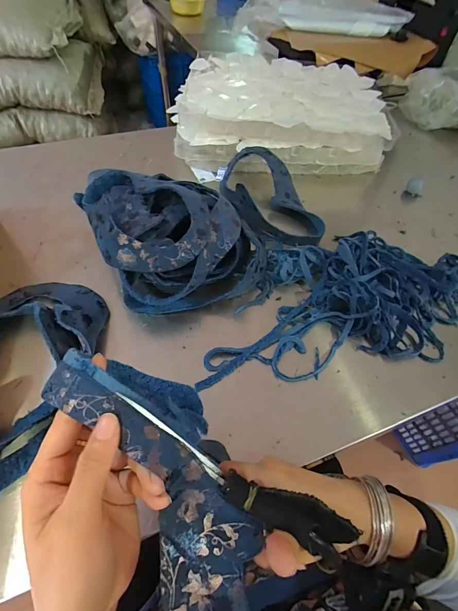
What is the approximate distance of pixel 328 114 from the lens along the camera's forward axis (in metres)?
0.67

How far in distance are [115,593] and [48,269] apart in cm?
45.0

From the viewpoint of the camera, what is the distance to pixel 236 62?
81.2 centimetres

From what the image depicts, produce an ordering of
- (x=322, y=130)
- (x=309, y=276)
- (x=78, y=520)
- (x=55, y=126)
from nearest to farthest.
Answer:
(x=78, y=520) < (x=309, y=276) < (x=322, y=130) < (x=55, y=126)

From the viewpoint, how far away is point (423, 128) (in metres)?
0.86

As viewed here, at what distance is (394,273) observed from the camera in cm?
48.9

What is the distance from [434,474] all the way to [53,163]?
153.0 centimetres

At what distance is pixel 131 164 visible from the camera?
0.69m

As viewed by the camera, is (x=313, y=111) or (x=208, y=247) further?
(x=313, y=111)

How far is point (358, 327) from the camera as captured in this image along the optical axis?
0.43 m

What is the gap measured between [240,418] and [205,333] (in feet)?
0.41

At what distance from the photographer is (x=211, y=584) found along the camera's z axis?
19.4 cm

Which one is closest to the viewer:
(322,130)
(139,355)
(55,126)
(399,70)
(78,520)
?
(78,520)

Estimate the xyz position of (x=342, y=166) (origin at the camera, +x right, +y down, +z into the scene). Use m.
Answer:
(0.263, -0.319, 0.692)

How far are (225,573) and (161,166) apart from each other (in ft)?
2.32

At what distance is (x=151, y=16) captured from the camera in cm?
199.6

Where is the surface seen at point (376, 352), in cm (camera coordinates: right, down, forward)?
(20.8, 6.6, 42.3)

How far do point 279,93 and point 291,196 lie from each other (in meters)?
0.29

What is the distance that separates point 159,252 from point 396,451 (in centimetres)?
125.7

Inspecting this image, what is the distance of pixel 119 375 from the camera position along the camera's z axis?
0.843ft

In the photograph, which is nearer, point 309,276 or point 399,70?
point 309,276

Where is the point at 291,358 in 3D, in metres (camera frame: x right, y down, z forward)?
(0.086, 0.072, 0.412)

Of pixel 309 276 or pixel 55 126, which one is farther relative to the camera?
pixel 55 126
